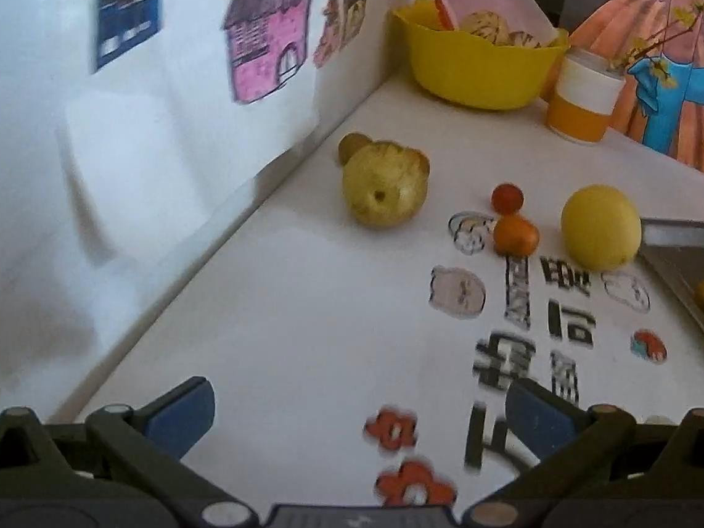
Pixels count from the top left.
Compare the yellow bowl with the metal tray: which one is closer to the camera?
metal tray
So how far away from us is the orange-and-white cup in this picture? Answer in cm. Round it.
46
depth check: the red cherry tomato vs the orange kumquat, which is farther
red cherry tomato
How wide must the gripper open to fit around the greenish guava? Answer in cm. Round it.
5
